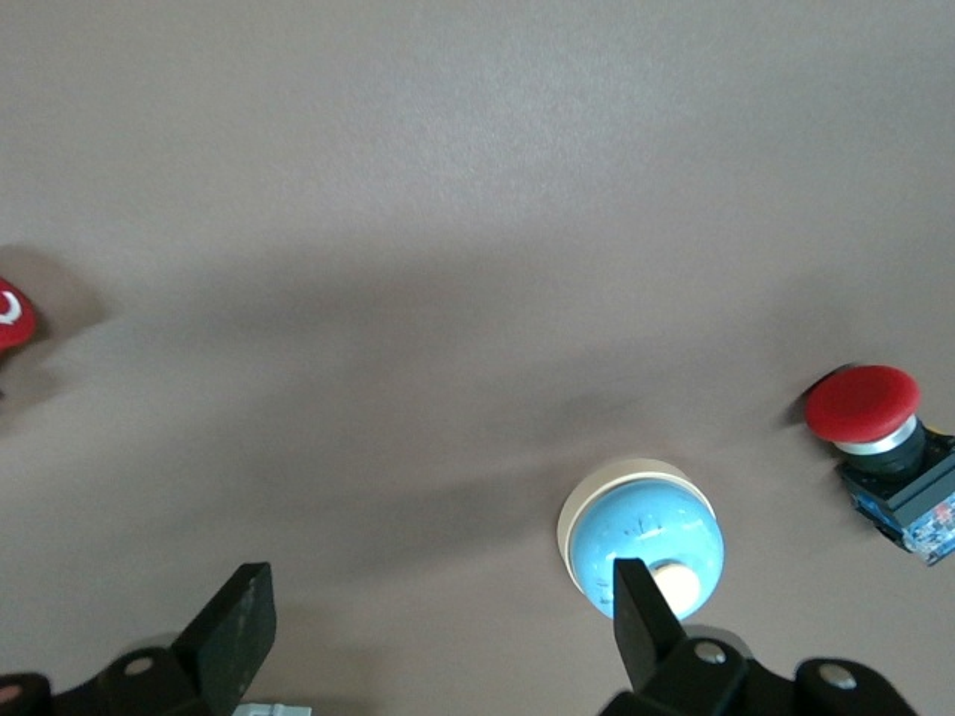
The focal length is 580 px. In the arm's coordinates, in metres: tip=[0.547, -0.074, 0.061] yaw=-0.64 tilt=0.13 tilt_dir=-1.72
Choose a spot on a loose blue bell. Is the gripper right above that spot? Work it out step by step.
Loose blue bell: pixel (643, 540)
Where the gripper would land: (440, 473)
Offset right in the picture ≈ 0.072 m
Offset up in the picture ≈ -0.016 m
Picture right, in the arm's axes = (cos(yaw), sin(yaw)) = (cos(-0.64), sin(-0.64)) = (0.802, -0.597)
Picture up, in the arm's axes = (-sin(yaw), cos(yaw)) = (0.597, 0.802)
Move = offset right × picture right + offset up × picture up = 0.072 × (0.802, -0.597) + (-0.016) × (0.597, 0.802) = (0.048, -0.056) m
Goal = tip + move = (0.547, -0.074) + (0.048, -0.056) = (0.595, -0.130) m
Distance to move = √(0.048² + (-0.056)²) = 0.074 m
Lined up (within 0.02 m)? 0.074 ≥ 0.02, so no
